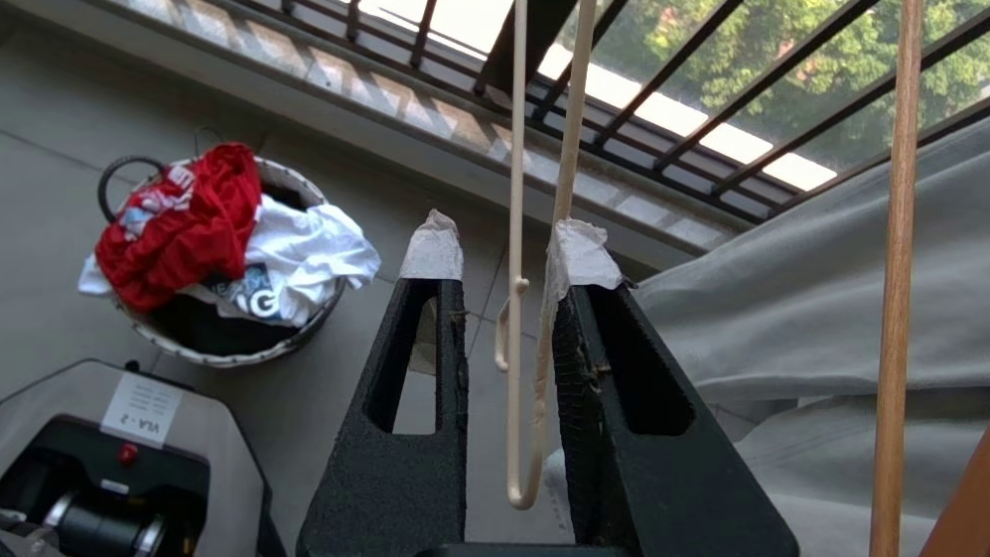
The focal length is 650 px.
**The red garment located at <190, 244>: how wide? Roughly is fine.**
17 cm

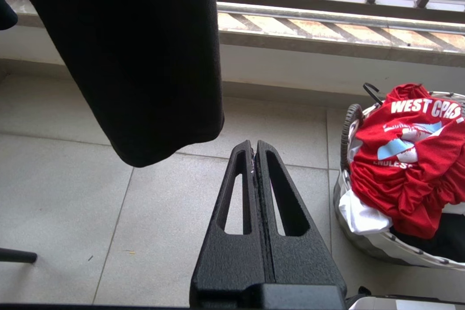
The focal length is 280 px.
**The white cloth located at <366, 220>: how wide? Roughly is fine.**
5 cm

